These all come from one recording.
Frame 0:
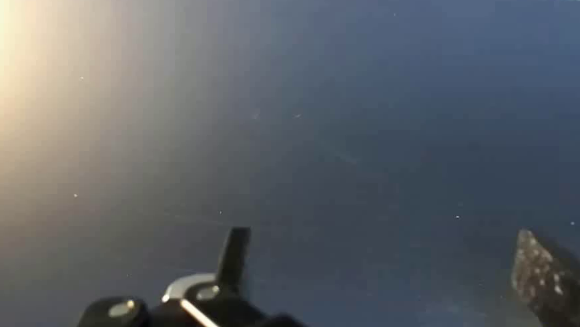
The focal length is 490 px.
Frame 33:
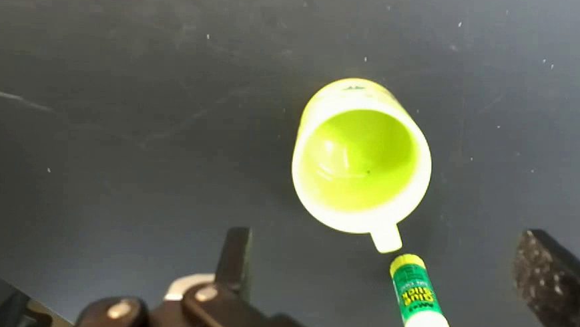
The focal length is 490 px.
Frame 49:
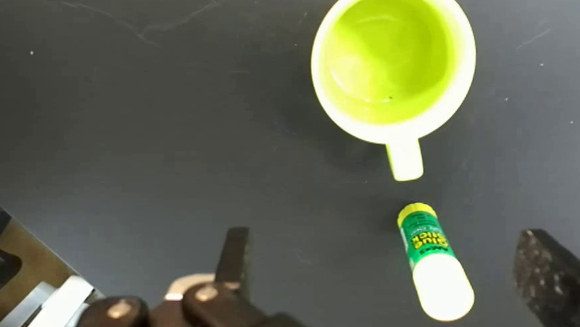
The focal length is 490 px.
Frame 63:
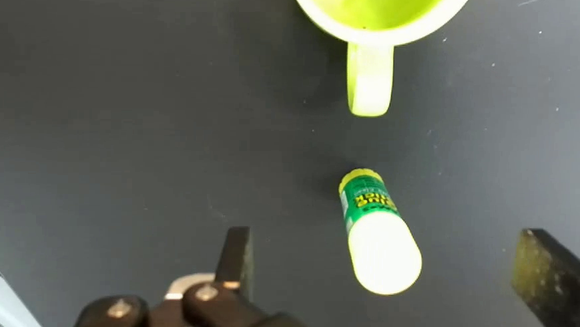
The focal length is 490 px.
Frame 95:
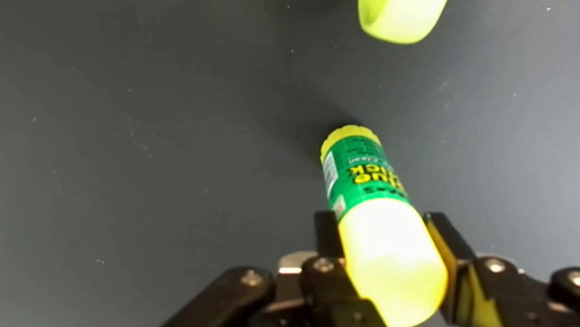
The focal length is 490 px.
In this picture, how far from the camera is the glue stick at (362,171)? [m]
It's about 0.182 metres away.
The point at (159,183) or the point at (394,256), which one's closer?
That would be the point at (394,256).
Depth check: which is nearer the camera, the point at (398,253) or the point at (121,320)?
The point at (398,253), I think.
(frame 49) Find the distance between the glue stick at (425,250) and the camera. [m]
About 0.313 metres.
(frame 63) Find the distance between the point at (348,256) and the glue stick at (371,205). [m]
Roughly 0.099 metres in a straight line.
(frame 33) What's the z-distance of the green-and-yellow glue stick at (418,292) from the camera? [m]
Estimated at 0.367 metres.
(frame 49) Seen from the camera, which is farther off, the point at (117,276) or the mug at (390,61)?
The farther one is the point at (117,276).
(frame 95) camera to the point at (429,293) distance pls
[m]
0.140 metres.
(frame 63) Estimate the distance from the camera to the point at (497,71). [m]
Roughly 0.304 metres from the viewpoint.
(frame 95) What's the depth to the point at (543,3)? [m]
About 0.222 metres.
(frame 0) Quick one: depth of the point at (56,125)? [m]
0.473 metres.
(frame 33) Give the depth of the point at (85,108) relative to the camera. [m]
The camera is 0.397 metres from the point at (85,108).
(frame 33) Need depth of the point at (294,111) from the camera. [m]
0.389 metres or so.
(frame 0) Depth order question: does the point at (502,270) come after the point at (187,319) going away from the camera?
Yes
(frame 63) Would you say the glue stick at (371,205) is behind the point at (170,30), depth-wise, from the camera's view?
No
